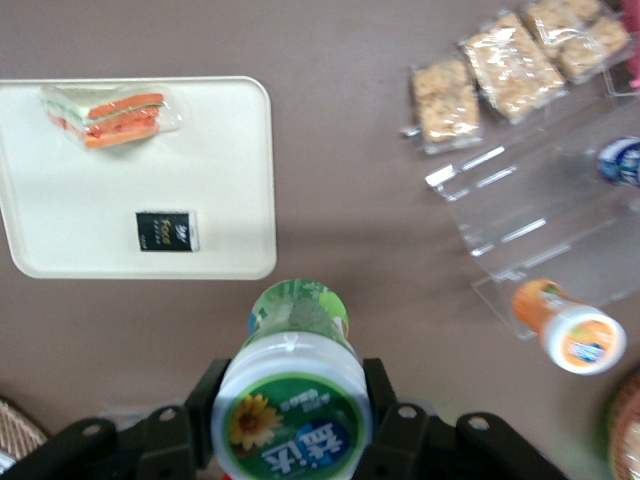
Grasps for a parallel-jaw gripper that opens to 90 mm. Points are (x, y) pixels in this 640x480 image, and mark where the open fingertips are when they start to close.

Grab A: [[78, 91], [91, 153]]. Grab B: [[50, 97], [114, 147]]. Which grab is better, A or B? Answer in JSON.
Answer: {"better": "A", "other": "slips"}

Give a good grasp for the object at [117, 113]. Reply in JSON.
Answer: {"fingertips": [[77, 88], [88, 154]]}

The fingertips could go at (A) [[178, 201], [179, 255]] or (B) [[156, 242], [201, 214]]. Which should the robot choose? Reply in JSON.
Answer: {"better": "A", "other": "finger_hits_object"}

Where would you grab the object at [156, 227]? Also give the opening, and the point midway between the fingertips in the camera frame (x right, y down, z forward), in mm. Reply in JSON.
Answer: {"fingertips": [[169, 203], [174, 254]], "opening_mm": 72, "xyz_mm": [-210, -16, 529]}

